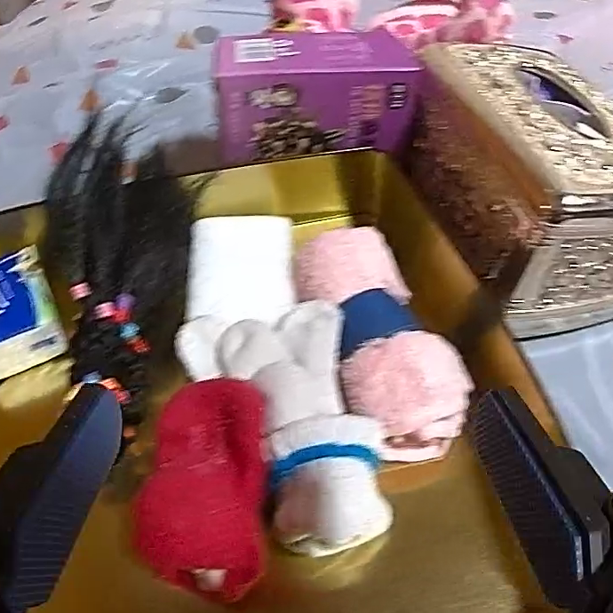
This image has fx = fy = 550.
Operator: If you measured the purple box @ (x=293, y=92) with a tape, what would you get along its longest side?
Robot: 115 millimetres
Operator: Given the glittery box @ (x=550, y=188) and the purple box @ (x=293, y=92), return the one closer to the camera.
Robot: the glittery box
